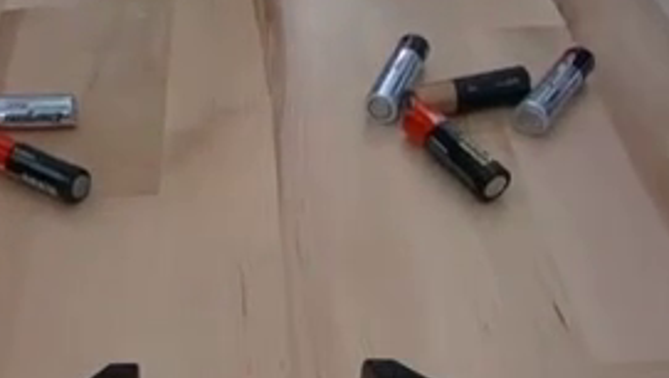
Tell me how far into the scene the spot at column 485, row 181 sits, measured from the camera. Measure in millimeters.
304 millimeters from the camera.
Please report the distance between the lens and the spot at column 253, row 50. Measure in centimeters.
Roughly 38.2 centimeters.
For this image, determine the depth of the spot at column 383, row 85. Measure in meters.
The camera is 0.342 meters from the spot at column 383, row 85.
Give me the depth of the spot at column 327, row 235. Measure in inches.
11.5 inches, roughly.
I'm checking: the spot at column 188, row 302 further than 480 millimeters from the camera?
No
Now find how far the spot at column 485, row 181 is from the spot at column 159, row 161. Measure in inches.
approx 4.9 inches
